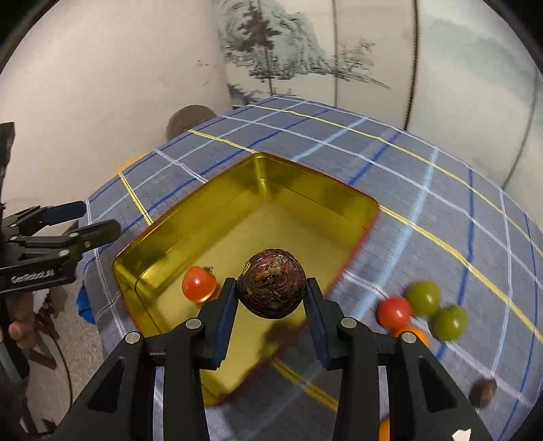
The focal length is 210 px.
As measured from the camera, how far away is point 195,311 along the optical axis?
0.612 ft

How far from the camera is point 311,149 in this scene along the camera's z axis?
1.174 feet

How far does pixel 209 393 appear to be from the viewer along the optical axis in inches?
5.23

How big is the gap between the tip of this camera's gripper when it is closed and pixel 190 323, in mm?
65

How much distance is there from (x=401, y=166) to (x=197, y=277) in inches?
14.35

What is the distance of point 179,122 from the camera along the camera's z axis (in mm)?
1345

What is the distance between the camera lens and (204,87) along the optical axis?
1370 mm

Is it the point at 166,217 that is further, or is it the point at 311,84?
the point at 311,84

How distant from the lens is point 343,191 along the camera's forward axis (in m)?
0.22

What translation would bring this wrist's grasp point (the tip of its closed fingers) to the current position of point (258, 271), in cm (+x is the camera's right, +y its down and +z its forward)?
(-0.7, -1.4, -2.1)

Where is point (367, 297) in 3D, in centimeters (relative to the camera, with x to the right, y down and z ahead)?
(9.3, 6.4, 17.6)

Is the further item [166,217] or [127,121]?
[127,121]

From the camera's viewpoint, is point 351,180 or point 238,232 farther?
point 351,180

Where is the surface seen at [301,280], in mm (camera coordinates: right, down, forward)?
(17, 27, 110)

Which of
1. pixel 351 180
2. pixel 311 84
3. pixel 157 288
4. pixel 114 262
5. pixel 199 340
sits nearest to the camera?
pixel 199 340

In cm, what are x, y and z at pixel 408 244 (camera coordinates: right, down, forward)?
(16.4, 1.8, 20.7)

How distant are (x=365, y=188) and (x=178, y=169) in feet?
1.09

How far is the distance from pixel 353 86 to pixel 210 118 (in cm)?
115.4

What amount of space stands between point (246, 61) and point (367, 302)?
63.73 inches

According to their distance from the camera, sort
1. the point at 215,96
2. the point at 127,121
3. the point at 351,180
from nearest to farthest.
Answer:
the point at 351,180 < the point at 127,121 < the point at 215,96

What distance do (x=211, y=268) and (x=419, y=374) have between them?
207mm

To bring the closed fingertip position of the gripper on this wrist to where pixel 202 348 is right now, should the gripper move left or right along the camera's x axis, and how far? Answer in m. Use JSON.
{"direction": "left", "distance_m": 0.025}

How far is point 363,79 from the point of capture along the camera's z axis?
70.5 centimetres

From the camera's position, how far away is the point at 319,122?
44.2 centimetres

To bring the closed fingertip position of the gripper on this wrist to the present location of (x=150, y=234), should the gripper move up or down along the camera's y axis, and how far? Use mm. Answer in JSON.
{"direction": "up", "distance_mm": 31}

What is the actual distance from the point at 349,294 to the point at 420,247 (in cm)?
11.4

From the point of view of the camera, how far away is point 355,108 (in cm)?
85.3
